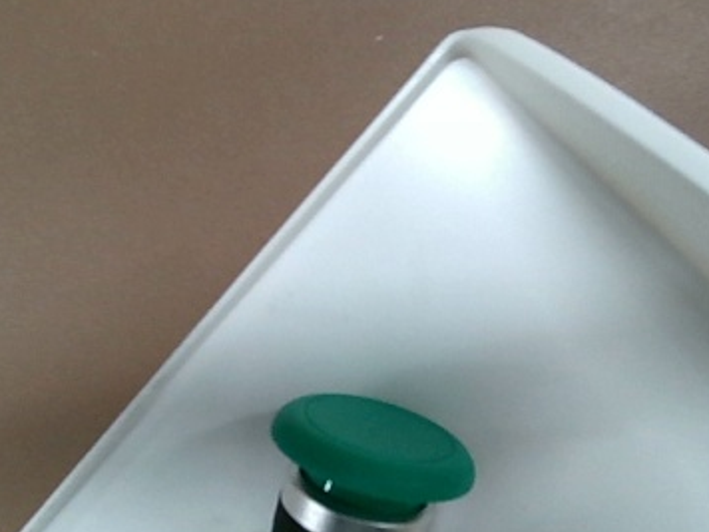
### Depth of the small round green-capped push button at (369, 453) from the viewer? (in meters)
0.139 m, roughly.

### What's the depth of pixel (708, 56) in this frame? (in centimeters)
Roughly 21.9 cm from the viewpoint.

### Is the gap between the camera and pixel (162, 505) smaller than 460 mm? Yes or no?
Yes

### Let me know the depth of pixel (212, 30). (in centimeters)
Close to 23.8 cm.

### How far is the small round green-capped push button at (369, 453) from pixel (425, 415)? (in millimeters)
Straight line: 37 mm.

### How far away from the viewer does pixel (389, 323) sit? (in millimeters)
Approximately 170 mm.

